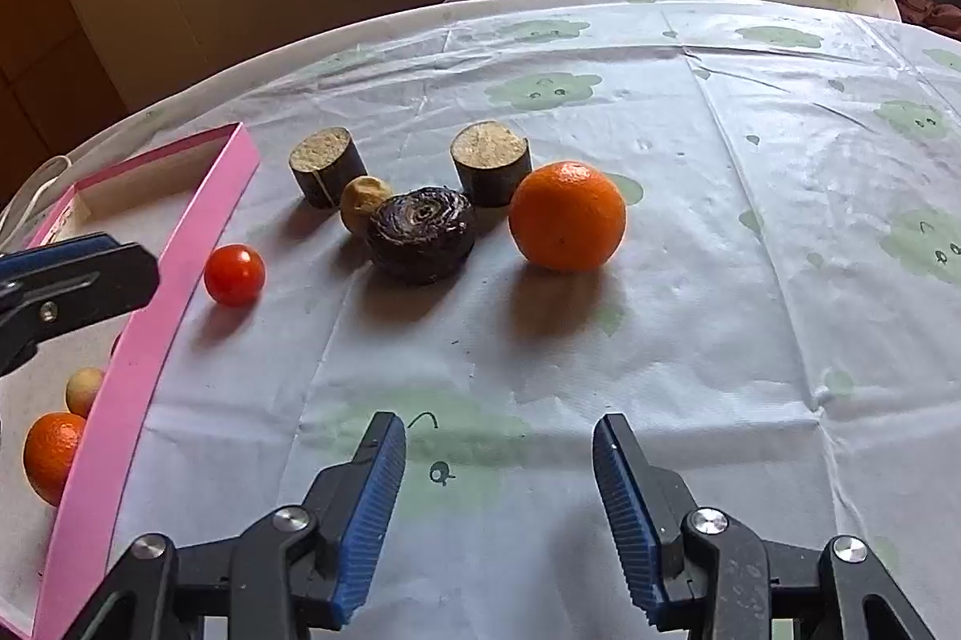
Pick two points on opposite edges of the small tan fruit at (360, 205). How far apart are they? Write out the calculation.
True size: about 2.5 cm
Endpoints: (347, 230), (375, 178)
Size in pixels = sqrt((375 - 347)^2 + (230 - 178)^2) = 59 px
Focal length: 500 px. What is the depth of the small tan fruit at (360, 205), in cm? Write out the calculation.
Depth = focal length * true size / size in pixels = 500 * 2.5 / 59 = 21.2 cm
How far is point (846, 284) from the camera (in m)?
0.153
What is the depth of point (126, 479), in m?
0.149
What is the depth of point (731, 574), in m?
0.060
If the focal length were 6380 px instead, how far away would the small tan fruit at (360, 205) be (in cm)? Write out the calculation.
Depth = focal length * true size / size in pixels = 6380 * 2.5 / 59 = 270.3 cm
